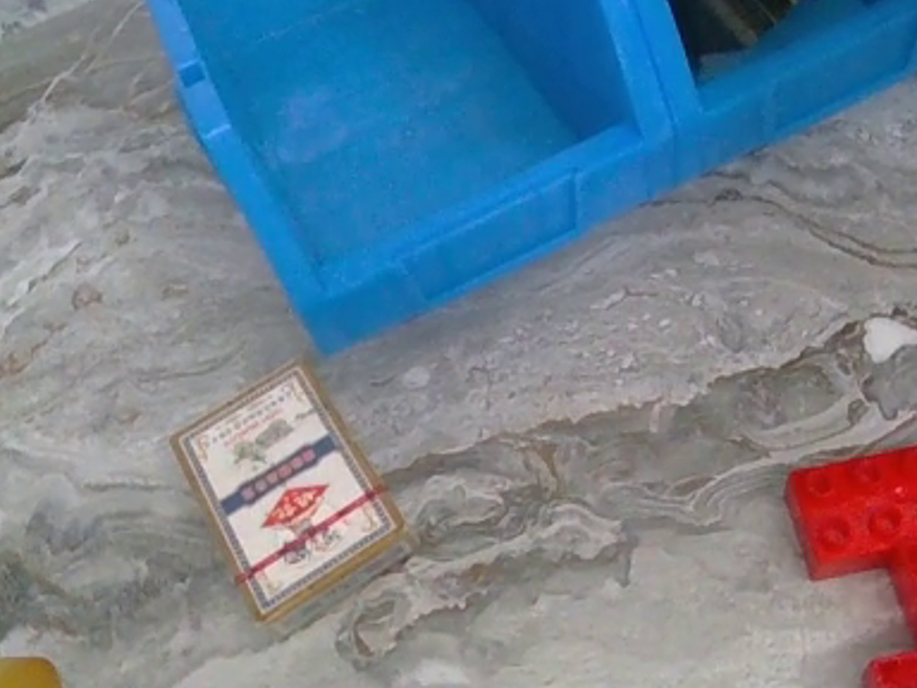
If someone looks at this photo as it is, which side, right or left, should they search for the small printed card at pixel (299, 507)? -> left
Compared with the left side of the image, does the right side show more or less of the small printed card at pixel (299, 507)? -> less
